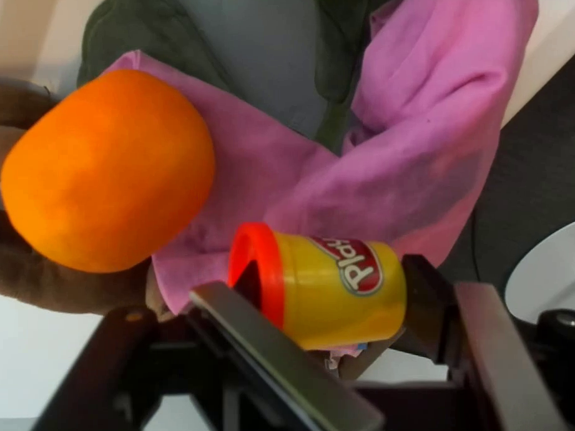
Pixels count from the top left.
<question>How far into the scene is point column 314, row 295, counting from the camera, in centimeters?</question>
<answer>about 14.0 cm</answer>
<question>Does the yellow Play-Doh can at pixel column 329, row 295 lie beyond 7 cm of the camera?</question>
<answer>yes</answer>
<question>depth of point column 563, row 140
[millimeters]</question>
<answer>about 1413 mm</answer>
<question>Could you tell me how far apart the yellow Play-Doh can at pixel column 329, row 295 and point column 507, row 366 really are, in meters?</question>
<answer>about 0.055 m</answer>
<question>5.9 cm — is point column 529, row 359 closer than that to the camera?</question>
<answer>no</answer>
